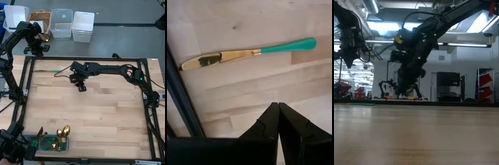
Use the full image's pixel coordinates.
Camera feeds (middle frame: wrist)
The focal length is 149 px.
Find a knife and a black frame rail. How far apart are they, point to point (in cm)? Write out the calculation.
Knife: at (245, 52), depth ~ 24.2 cm
Black frame rail: at (170, 78), depth ~ 22.2 cm
Offset in the image plane ~ 11.8 cm
Depth offset = 24.2 - 22.2 = 2.0 cm
Total distance = sqrt(offset in the image plane**2 + depth offset**2) = sqrt(11.8**2 + 2.0**2) = 12.0 cm
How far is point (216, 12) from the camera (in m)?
0.205
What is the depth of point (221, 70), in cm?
25.1
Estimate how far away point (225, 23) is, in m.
0.214
